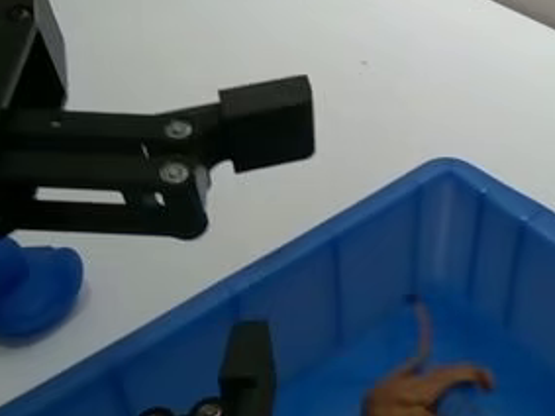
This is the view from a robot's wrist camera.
Of the spot at pixel (106, 375) and the small blue duck-shaped toy at (14, 289), the more distant from the viewpoint is the small blue duck-shaped toy at (14, 289).
The straight-line distance between the small blue duck-shaped toy at (14, 289) and the spot at pixel (44, 254) is 0.021 meters.
The spot at pixel (46, 297) is at a depth of 0.364 meters.
Measured in 3D, the distance from the spot at pixel (314, 197) to the spot at pixel (106, 375) is 0.199 meters.
Along the camera's viewing axis, the spot at pixel (44, 254) is 0.370 meters out.
Of the spot at pixel (522, 381) and the spot at pixel (244, 148), the lower depth value goes to the spot at pixel (244, 148).
Measured point to point, the spot at pixel (522, 381) and the spot at pixel (46, 297) are 0.211 meters apart.
Relative to the camera, the spot at pixel (314, 197) is deeper than the spot at pixel (485, 240) by 0.111 meters.
